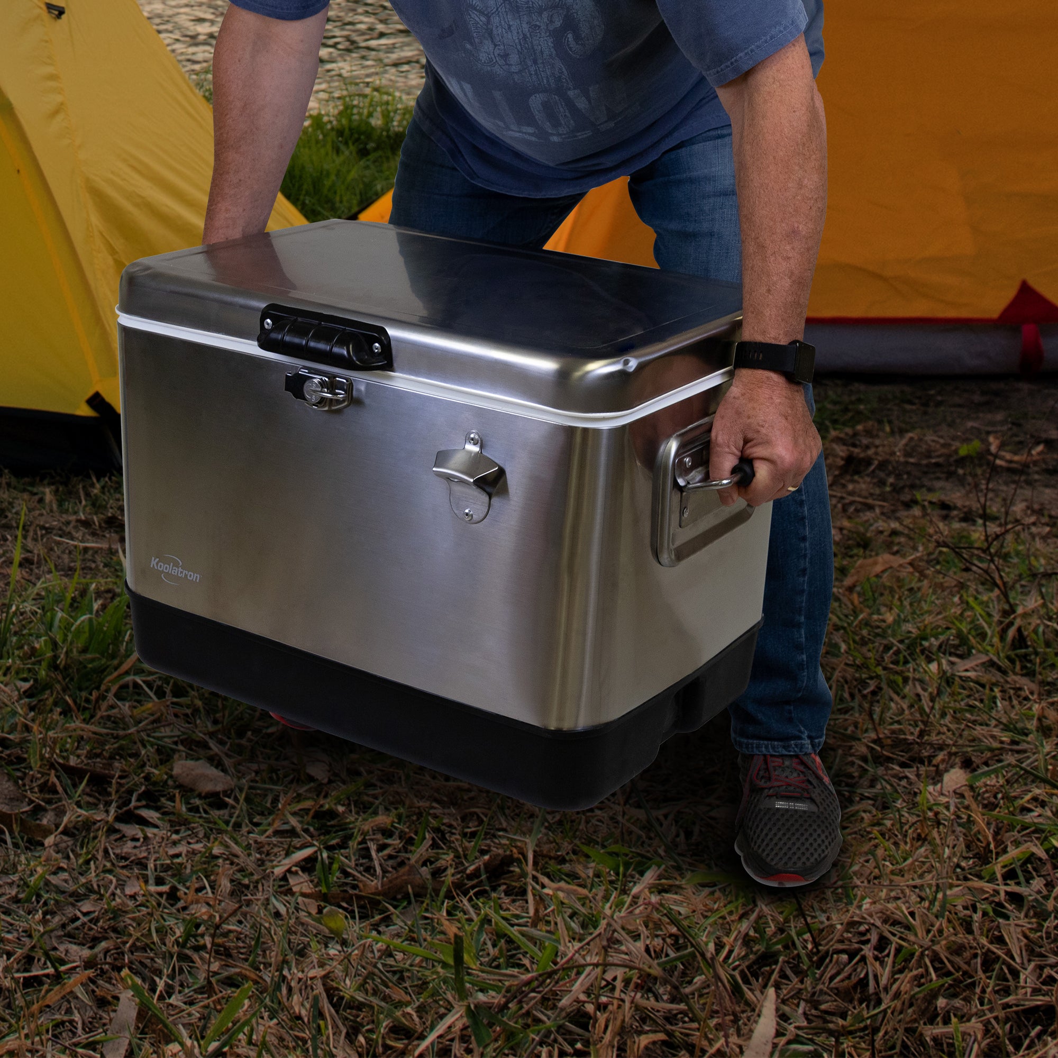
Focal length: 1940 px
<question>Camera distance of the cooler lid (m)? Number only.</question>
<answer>1.88</answer>
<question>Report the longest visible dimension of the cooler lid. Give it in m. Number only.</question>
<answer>0.60</answer>
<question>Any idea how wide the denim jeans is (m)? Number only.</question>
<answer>0.49</answer>
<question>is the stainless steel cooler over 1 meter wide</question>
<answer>no</answer>
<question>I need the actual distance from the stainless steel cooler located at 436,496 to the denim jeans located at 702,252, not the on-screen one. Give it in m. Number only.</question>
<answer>0.49</answer>
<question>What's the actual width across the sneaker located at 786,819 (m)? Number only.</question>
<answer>0.12</answer>
